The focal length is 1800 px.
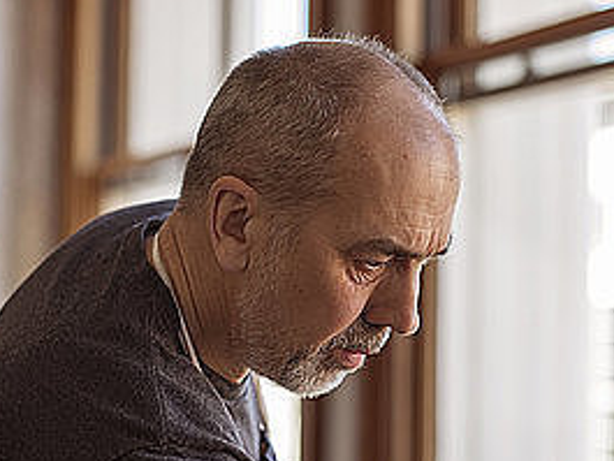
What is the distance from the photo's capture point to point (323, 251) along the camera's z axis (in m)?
1.68

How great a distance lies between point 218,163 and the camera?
5.73 feet

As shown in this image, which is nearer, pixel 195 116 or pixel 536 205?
pixel 536 205

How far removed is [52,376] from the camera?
1633mm

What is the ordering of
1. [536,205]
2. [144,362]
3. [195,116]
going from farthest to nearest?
[195,116]
[536,205]
[144,362]

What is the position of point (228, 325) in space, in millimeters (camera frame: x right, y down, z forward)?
(-77, 93, 1763)

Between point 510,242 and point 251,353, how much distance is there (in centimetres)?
173

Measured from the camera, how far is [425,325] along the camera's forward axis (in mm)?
3508

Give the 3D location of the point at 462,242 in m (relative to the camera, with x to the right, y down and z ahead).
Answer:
(0.31, 0.02, 3.54)

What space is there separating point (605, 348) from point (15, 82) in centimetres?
237

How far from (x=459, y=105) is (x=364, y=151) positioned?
5.77ft

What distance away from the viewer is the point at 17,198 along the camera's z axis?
536 cm

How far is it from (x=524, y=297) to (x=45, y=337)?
6.08 ft

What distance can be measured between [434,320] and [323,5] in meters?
0.72

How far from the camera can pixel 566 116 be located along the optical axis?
334 centimetres

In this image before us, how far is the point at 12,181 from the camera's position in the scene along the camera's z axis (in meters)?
5.35

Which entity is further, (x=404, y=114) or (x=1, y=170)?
(x=1, y=170)

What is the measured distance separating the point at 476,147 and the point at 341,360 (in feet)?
6.04

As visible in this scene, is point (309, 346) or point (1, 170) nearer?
point (309, 346)

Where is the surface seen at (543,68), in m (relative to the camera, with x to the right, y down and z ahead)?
(0.41, -0.28, 3.13)

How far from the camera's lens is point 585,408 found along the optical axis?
333 centimetres

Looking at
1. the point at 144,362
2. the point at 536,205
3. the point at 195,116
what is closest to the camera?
the point at 144,362

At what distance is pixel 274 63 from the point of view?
5.68 ft
